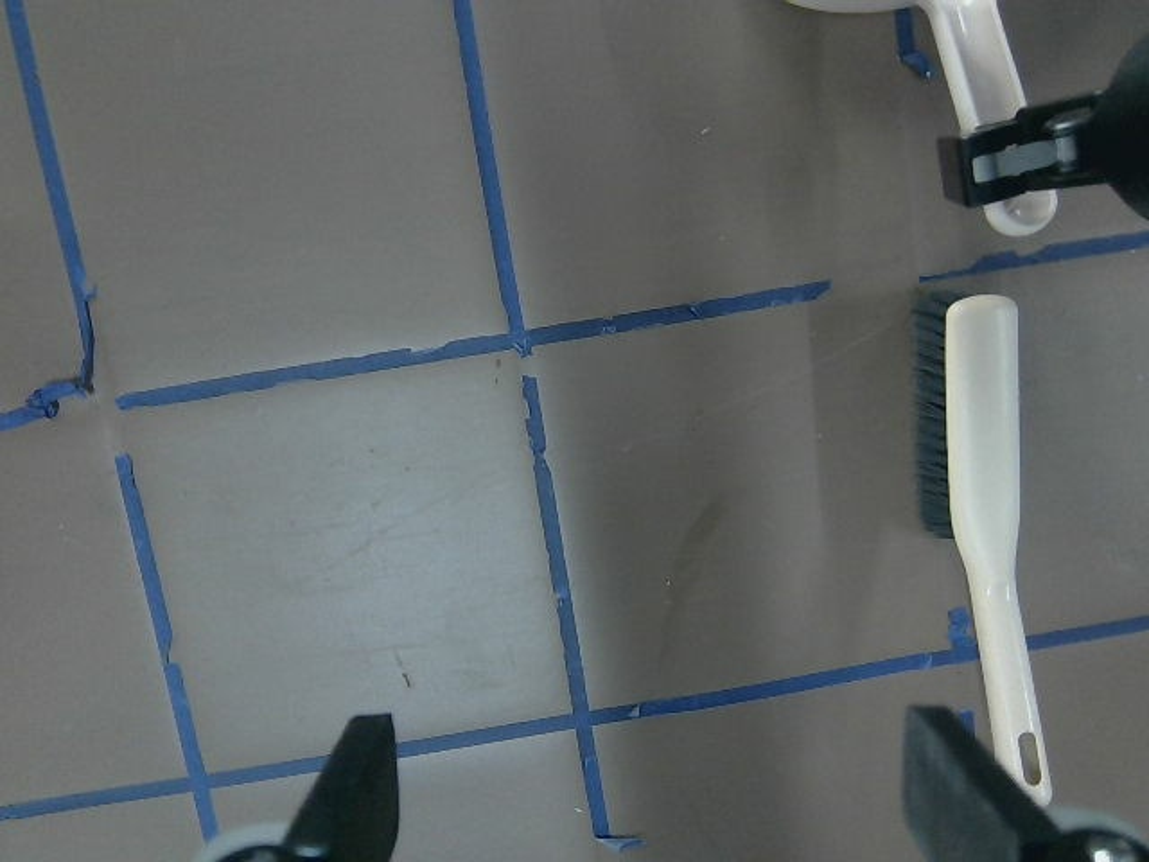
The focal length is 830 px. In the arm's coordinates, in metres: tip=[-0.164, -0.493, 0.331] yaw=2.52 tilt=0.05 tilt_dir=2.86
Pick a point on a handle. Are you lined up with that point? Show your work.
Handle: pixel (972, 40)
Where the gripper would land: (579, 476)
Offset right in the image ≈ 0.205 m
Offset up in the image ≈ 0.228 m
Image right, in the arm's axes = (cos(yaw), sin(yaw)) = (cos(2.52), sin(2.52)) = (-0.813, 0.582)
Image up, in the arm's axes = (-sin(yaw), cos(yaw)) = (-0.582, -0.813)
Move = offset right × image right + offset up × image up = 0.205 × (-0.813, 0.582) + 0.228 × (-0.582, -0.813) = (-0.299, -0.066) m
New position = tip + move = (-0.164, -0.493) + (-0.299, -0.066) = (-0.463, -0.559) m
Distance to move = √((-0.299)² + (-0.066)²) = 0.306 m
Lined up (within 0.02 m)? 0.306 ≥ 0.02, so no
